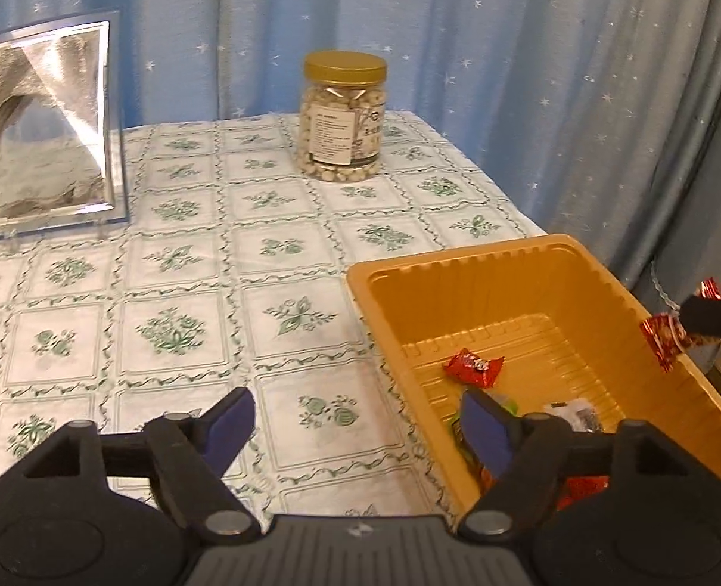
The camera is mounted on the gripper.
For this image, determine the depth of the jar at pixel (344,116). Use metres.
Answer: 0.450
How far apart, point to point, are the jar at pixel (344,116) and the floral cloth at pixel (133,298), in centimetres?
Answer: 28.3
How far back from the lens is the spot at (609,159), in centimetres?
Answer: 103.8
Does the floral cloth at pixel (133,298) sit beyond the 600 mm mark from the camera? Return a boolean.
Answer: False
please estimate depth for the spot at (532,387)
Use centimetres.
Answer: 31.3
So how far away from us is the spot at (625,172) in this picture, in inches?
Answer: 40.7
